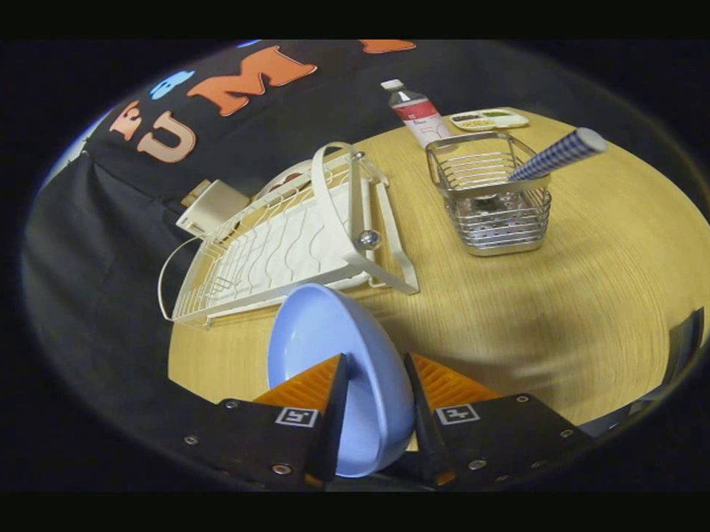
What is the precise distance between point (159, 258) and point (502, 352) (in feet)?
3.797

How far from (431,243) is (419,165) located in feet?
0.532

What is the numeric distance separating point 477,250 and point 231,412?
224mm

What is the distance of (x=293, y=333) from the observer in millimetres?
228

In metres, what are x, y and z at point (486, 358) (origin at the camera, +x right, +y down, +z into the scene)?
(0.107, 0.086, 0.163)

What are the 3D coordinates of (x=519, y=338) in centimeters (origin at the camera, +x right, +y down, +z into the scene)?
(13.3, 6.6, 15.5)

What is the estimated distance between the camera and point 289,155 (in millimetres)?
648

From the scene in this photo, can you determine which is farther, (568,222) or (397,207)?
(397,207)

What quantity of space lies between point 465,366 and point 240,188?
0.866 m

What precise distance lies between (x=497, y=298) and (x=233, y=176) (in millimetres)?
843

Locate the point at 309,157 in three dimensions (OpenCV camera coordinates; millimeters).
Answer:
(-139, -375, 655)

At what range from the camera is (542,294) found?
16.0 cm

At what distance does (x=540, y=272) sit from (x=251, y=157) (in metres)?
0.795

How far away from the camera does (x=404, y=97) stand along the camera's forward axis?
261 millimetres

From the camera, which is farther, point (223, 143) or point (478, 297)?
point (223, 143)

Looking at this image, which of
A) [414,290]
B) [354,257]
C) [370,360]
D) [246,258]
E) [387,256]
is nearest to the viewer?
[370,360]

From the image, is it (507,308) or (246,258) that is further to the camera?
(246,258)

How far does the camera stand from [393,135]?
16.23 inches

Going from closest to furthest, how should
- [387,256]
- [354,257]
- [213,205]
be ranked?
1. [354,257]
2. [387,256]
3. [213,205]

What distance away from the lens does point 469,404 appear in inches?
2.68

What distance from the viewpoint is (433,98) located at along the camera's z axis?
419 mm

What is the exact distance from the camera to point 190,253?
90.8 cm

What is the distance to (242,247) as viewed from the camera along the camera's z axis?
0.488 metres
